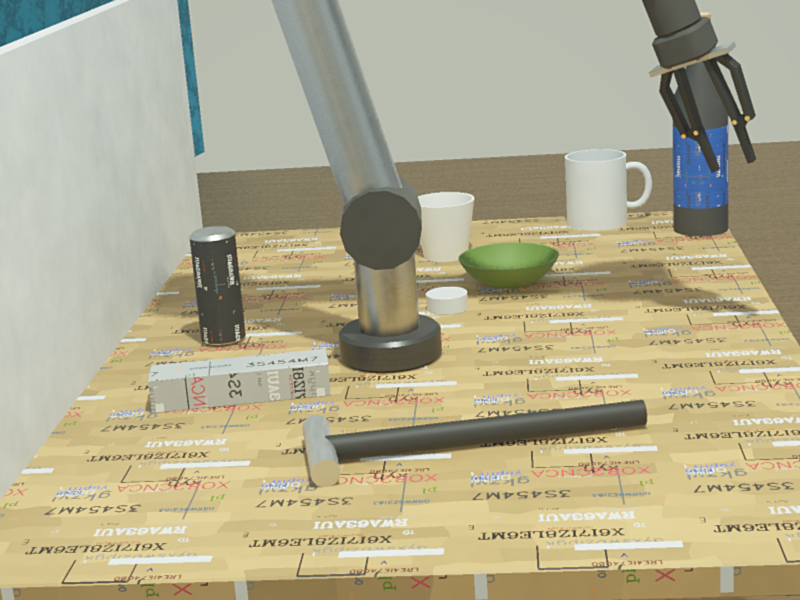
Question: What's the 3D distance the mug at pixel (600, 189) to pixel (345, 163) in feet? No need to be exact.
Answer: 2 ft

Question: From the camera's point of view, which is nearer: the can at pixel (217, 286) or the mug at pixel (600, 189)?
Options: the mug | the can
Answer: the can

Question: Figure out whether the box at pixel (239, 380) or the bowl at pixel (509, 260) is nearer the camera.
Options: the box | the bowl
Answer: the box

Question: Measure how far pixel (790, 170) and the bowl at pixel (509, 260) are from each other.
Options: 13 ft | 19 ft
Answer: 13 ft

Question: Work out how far pixel (621, 425) is from the camera's viewpoint.
Options: 4 ft | 1 ft | 2 ft
Answer: 4 ft

Question: Pixel (422, 293) vs pixel (790, 170): is the first one farther from the camera?
Options: Yes | No
Answer: No

Question: Tell which is farther away: pixel (337, 294) or pixel (345, 163).
Options: pixel (337, 294) | pixel (345, 163)
Answer: pixel (337, 294)

Question: For this image, determine the depth of pixel (376, 487).
Options: 9 ft | 4 ft
Answer: 4 ft

